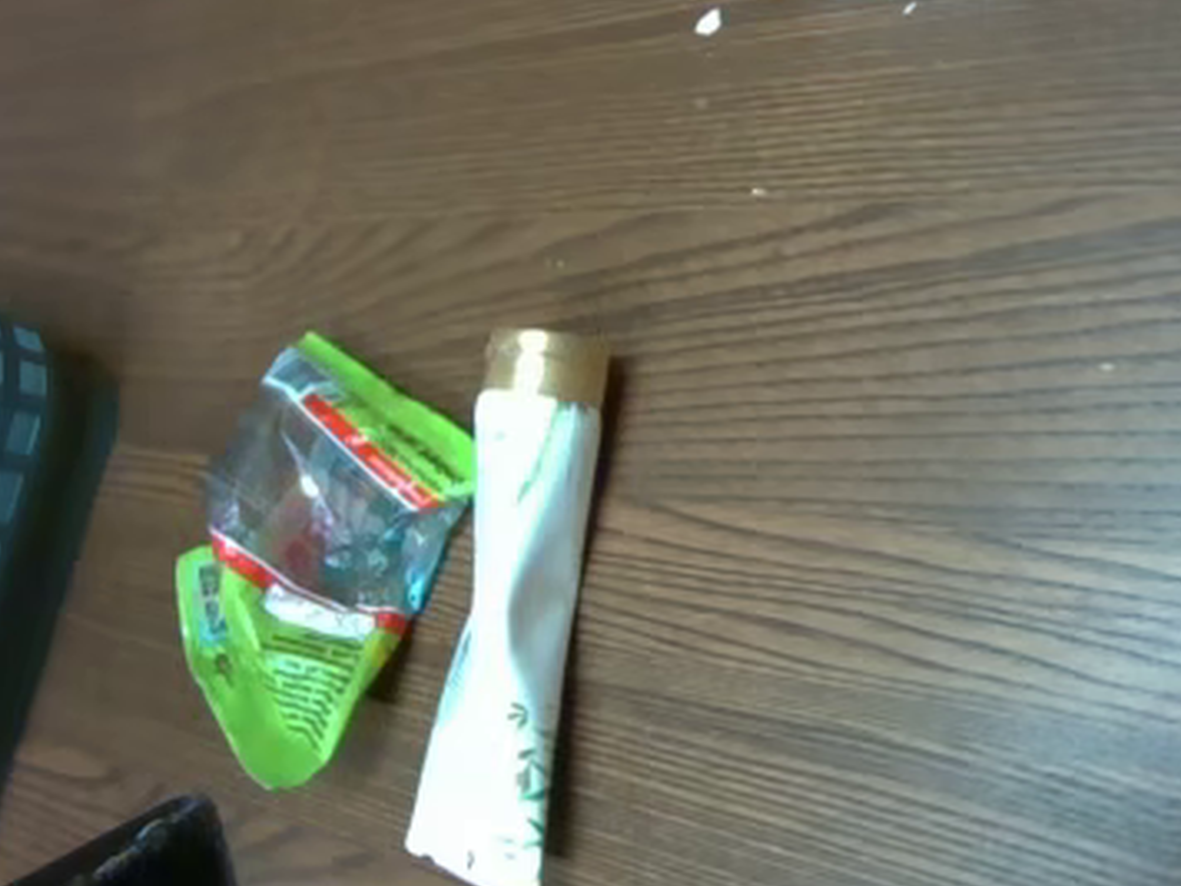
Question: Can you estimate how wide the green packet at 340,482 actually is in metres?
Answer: ~0.099 m.

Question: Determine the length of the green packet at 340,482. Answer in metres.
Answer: ~0.155 m.

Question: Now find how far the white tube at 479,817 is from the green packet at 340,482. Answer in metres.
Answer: ~0.156 m.

